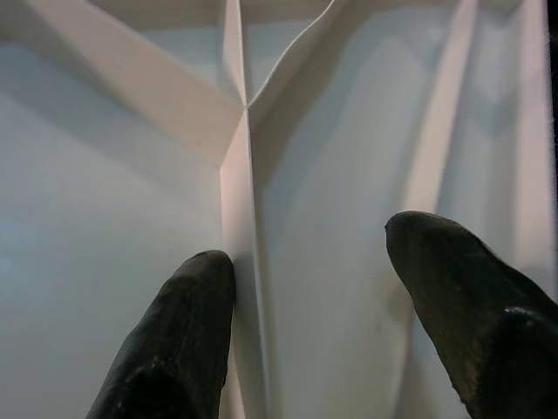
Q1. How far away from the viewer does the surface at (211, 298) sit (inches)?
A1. 3.1 in

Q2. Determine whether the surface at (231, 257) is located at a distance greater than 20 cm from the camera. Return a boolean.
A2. False

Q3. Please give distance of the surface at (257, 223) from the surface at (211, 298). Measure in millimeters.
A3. 41 mm

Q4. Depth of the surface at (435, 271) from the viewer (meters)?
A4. 0.074 m

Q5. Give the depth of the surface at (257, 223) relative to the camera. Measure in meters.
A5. 0.115 m

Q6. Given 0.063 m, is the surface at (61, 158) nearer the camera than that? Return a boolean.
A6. False

